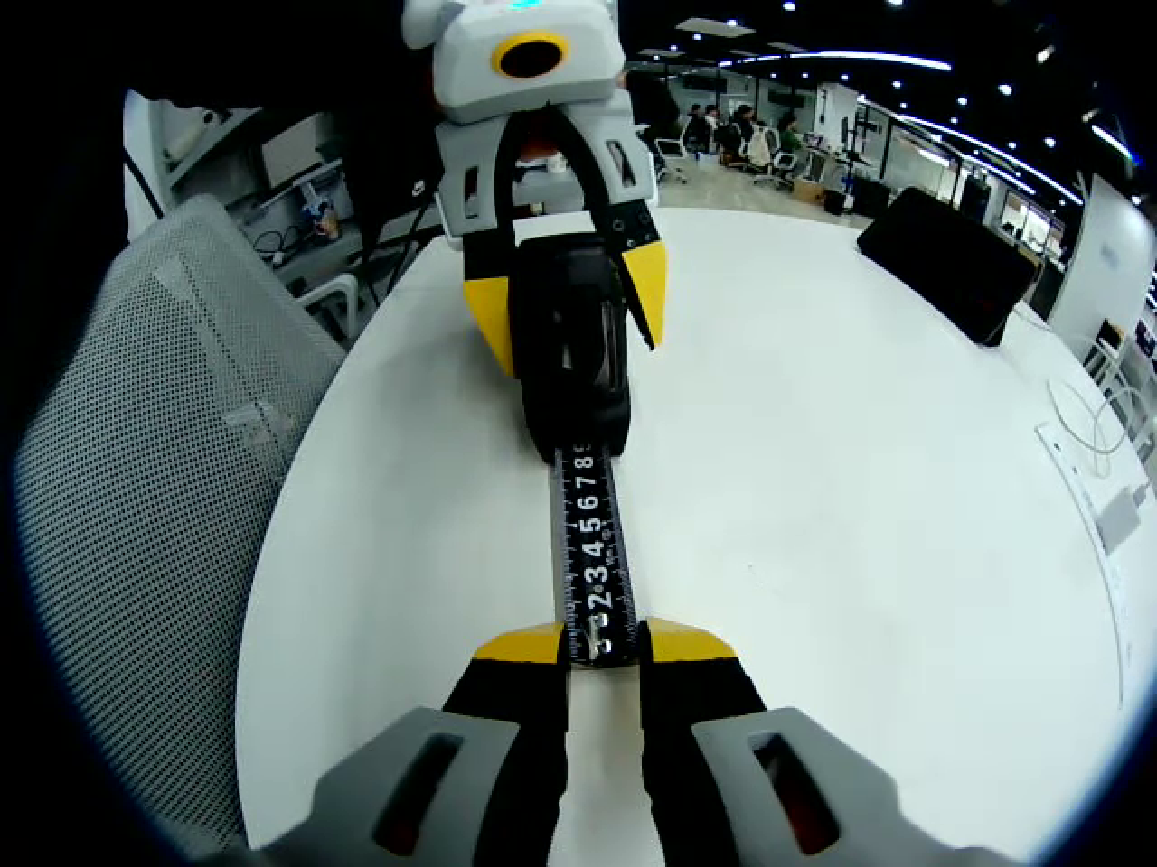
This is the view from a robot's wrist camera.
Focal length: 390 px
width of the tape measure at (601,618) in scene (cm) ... 2
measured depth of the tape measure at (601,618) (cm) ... 12
